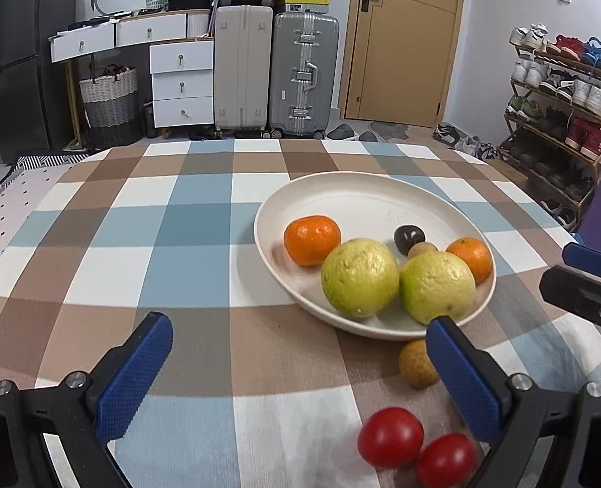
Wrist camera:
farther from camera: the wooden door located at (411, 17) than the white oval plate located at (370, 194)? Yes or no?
Yes.

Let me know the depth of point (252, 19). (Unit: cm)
116.8 centimeters.

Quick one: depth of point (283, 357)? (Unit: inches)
6.7 inches.

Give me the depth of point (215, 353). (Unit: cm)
16.7 centimeters.

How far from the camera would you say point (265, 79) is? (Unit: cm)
139.5 centimeters.

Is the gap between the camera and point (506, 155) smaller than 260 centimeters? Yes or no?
Yes.

